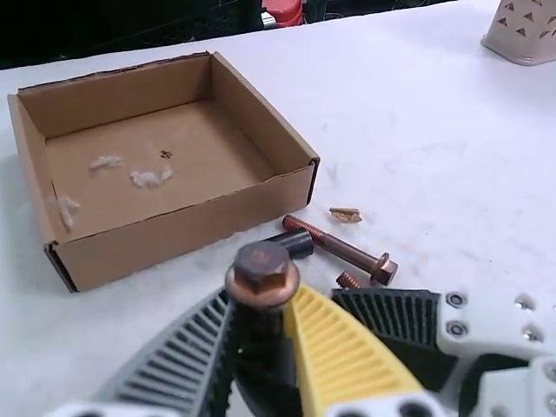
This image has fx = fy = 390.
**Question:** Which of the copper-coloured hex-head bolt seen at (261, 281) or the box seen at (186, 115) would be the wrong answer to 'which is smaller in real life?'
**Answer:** the box

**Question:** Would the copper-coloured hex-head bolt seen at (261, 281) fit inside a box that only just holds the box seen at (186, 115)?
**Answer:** yes

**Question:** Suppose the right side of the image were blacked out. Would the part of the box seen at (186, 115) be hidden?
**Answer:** no

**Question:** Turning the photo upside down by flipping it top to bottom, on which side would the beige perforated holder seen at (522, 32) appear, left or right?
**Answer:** right

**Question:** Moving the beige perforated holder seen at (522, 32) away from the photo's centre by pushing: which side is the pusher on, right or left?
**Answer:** left

